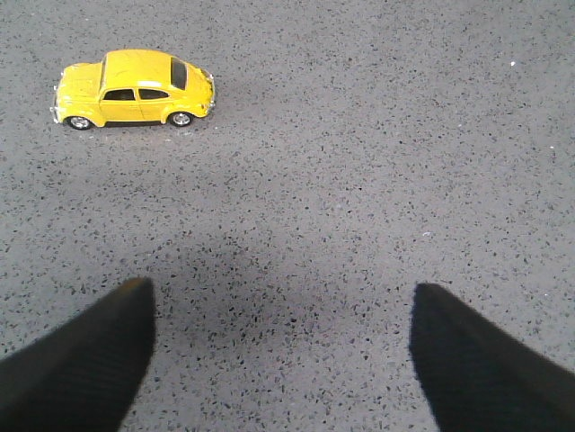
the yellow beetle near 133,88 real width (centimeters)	5
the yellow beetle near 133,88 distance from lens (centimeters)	29
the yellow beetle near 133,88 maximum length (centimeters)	11
